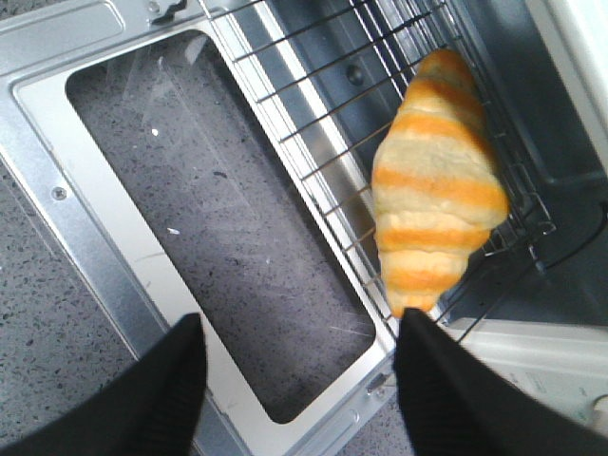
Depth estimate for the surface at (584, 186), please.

34.3 centimetres

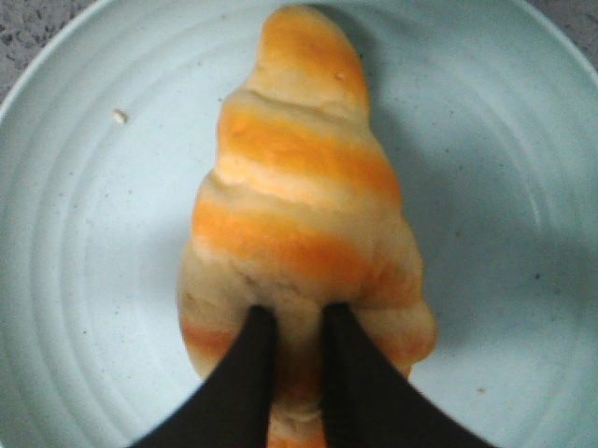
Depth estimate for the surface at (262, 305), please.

10.6 centimetres

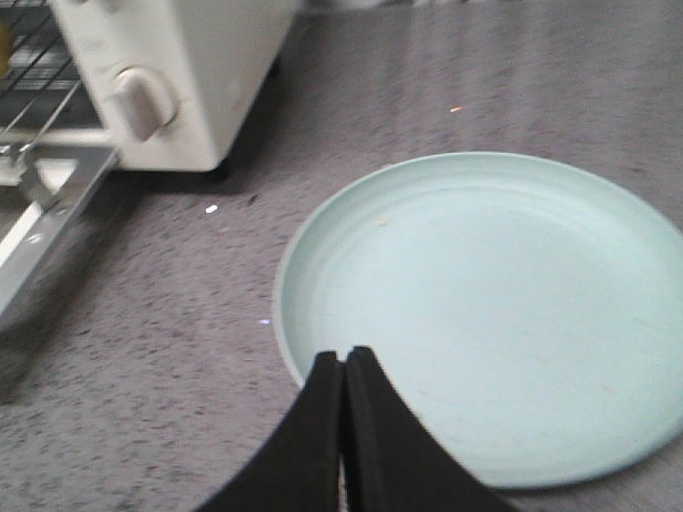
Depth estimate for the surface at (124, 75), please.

28.7 centimetres

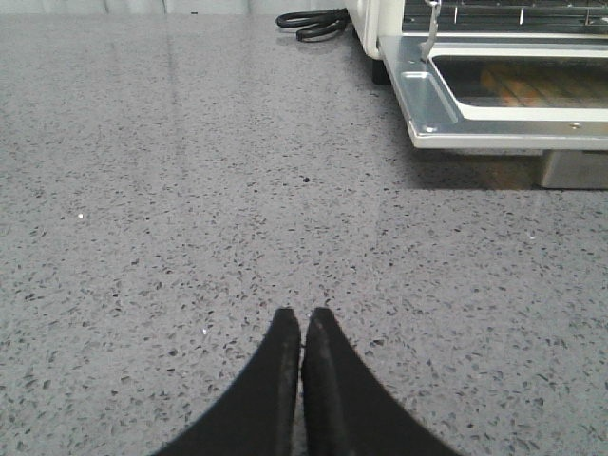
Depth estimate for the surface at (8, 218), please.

23.2 centimetres

